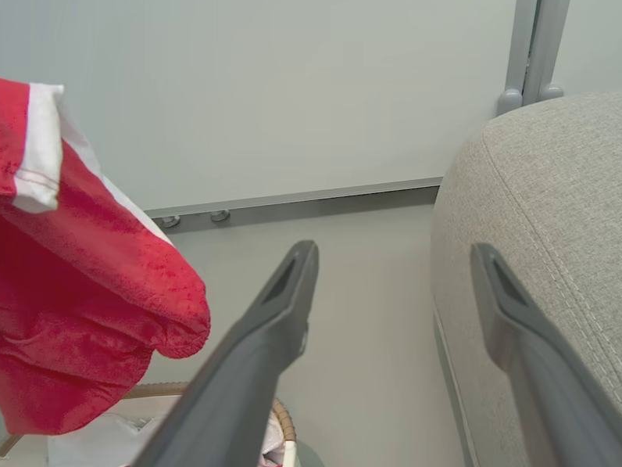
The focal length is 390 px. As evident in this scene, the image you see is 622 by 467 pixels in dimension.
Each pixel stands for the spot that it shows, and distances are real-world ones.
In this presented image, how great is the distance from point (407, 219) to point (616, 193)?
0.531 m

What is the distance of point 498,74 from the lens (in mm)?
566

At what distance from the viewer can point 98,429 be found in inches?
17.47

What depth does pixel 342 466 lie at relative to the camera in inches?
18.35

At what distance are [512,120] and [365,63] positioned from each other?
0.310m

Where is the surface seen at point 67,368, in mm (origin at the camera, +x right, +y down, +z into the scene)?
(-157, 88, 278)

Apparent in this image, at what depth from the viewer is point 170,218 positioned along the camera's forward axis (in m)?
0.874

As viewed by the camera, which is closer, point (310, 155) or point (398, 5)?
point (398, 5)

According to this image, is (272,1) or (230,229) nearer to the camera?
(272,1)

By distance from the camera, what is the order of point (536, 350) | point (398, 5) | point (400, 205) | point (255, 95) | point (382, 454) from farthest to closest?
point (400, 205) → point (255, 95) → point (398, 5) → point (382, 454) → point (536, 350)

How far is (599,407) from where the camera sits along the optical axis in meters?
0.055

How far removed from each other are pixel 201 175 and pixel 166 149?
7.1 centimetres

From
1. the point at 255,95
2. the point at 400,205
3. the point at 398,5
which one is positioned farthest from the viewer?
the point at 400,205

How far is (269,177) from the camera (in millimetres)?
728

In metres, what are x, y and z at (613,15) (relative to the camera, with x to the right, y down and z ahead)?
(0.453, -0.331, 0.488)

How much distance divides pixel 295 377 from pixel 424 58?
20.19 inches

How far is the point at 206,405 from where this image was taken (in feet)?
0.224

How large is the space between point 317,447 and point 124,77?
1.940 ft

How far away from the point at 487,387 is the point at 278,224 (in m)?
0.601

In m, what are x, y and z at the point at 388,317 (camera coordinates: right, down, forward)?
(0.123, 0.133, 0.599)

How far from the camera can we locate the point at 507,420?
0.225 m

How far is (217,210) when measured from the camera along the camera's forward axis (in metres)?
0.788

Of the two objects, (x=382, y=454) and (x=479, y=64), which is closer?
(x=382, y=454)
